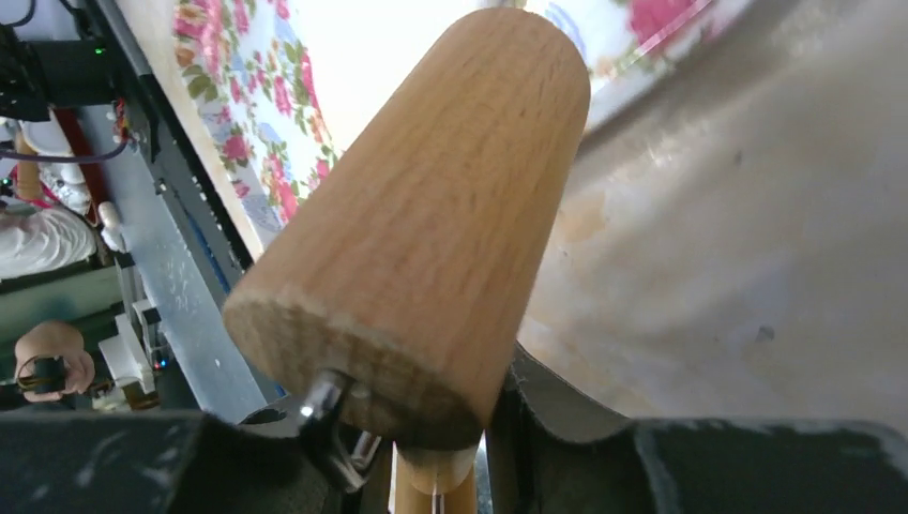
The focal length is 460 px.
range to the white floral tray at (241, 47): 26.1 cm
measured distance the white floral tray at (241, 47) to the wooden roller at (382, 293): 25.6 cm
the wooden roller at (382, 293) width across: 4.3 cm
